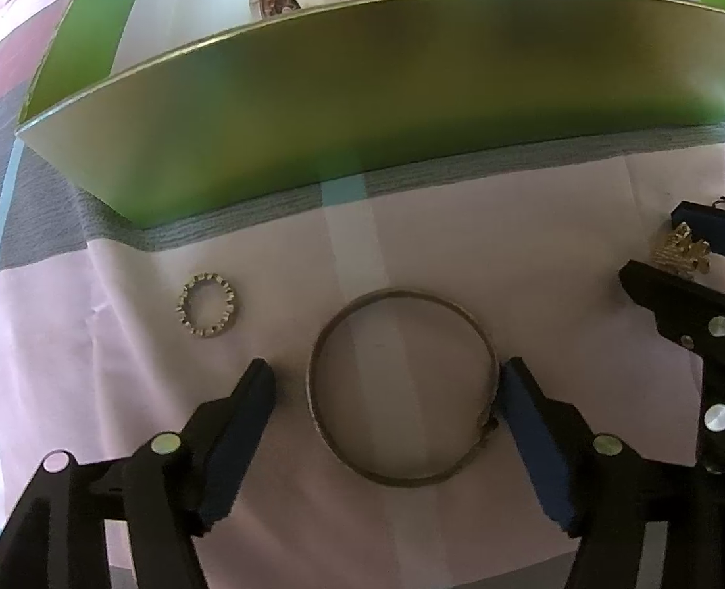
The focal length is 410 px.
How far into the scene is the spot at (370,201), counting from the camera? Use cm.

13.4 cm.

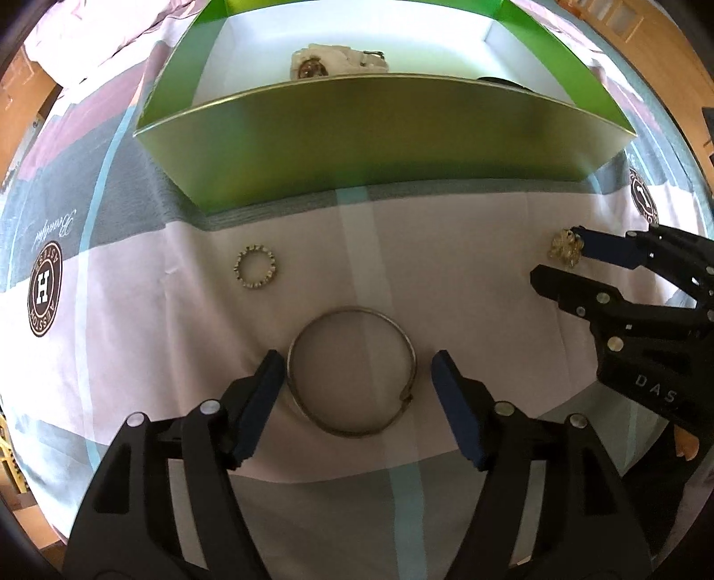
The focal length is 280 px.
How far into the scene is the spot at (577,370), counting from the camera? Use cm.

12.6 cm.

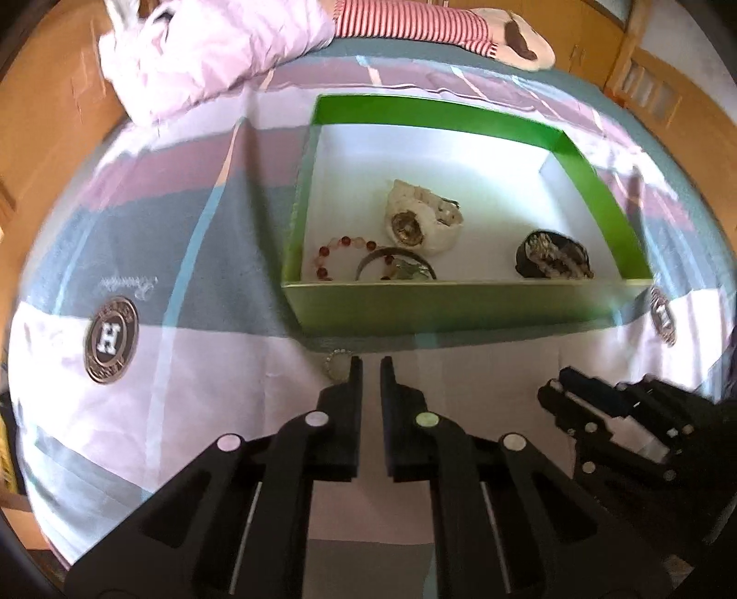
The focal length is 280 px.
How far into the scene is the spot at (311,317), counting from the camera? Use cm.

15.7 cm.

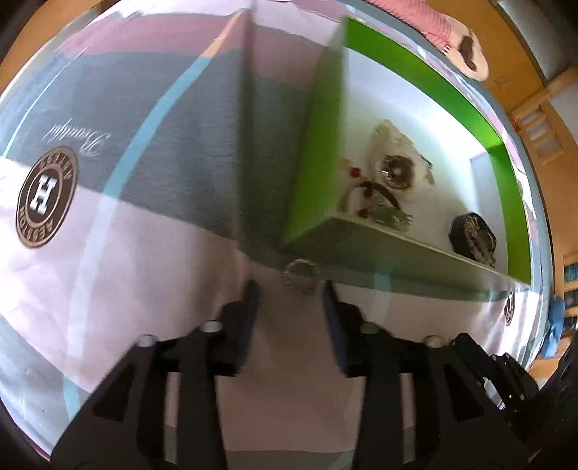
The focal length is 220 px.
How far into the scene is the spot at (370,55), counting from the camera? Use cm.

16.1 cm.

